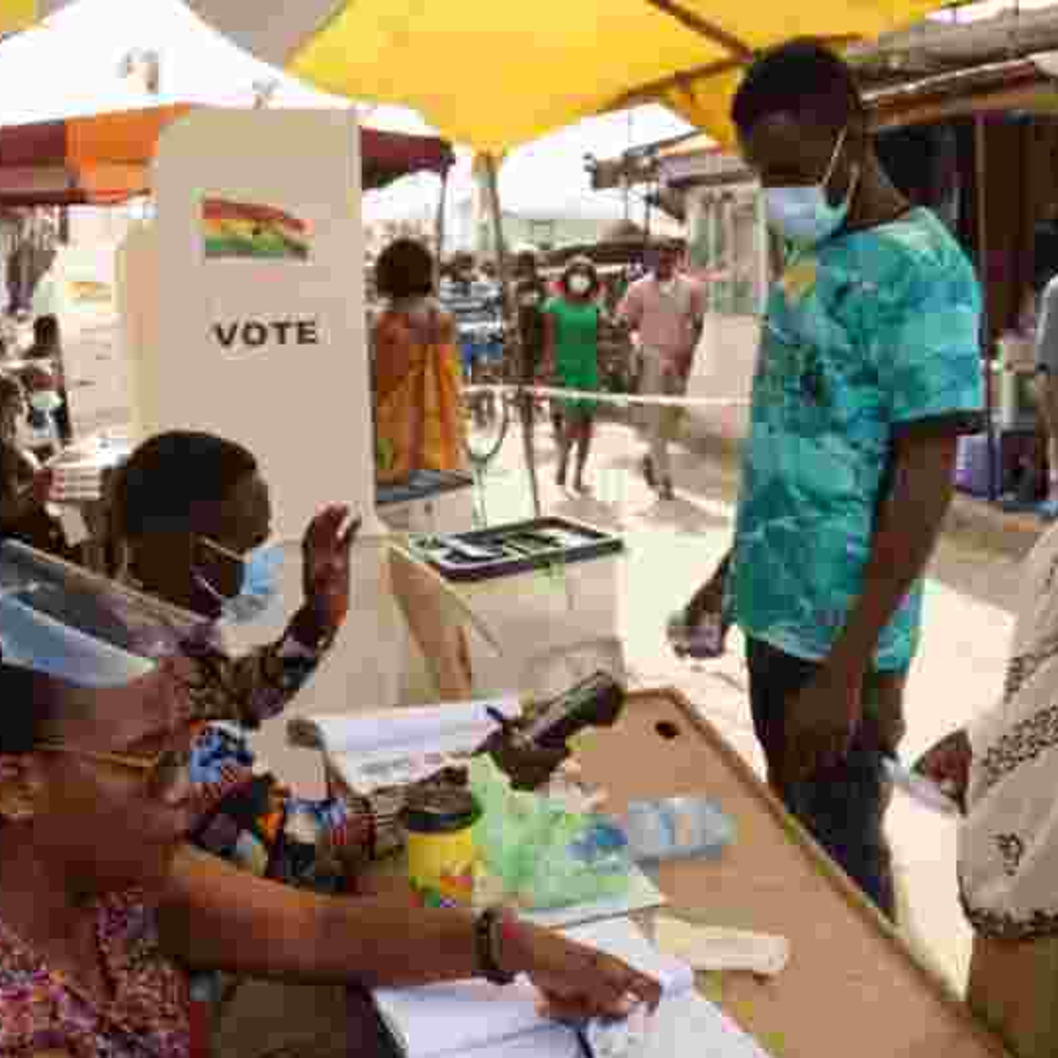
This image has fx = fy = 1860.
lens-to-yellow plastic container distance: 1.7 meters
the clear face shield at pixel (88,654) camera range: 1.5 meters
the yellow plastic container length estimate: 0.1 meters
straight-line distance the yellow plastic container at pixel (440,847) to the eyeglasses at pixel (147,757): 0.3 meters
